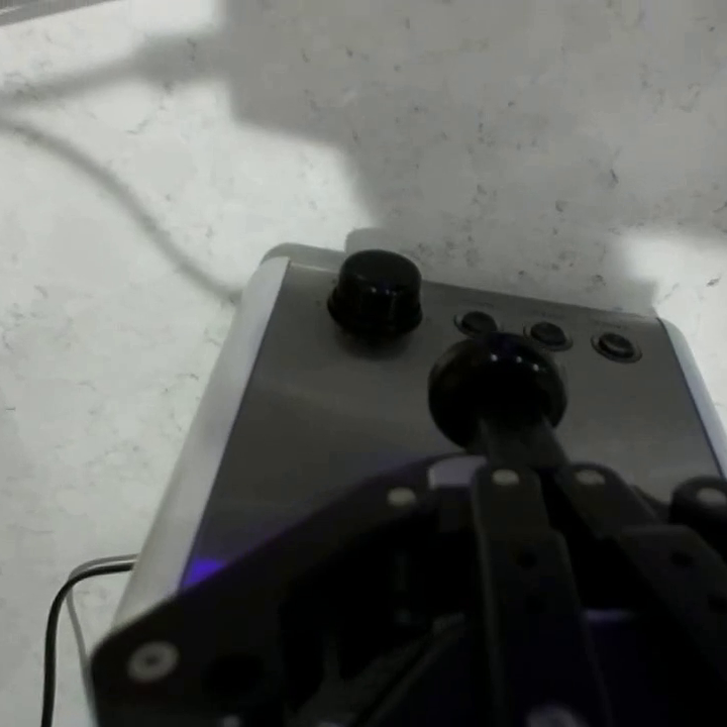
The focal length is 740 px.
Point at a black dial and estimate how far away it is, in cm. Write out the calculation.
Position in the image: (377, 294)
Endpoints: (374, 249), (374, 342)
Size in pixels = 342 - 249 = 93 px
Physical size ≈ 2.9 cm
Depth = focal length · physical size / size in pixels = 740 · 2.9 / 93 = 23.1 cm
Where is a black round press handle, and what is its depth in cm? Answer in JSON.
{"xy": [498, 388], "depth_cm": 16.7}
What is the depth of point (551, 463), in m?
0.135
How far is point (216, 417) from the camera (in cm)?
18.9
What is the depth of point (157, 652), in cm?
8.7
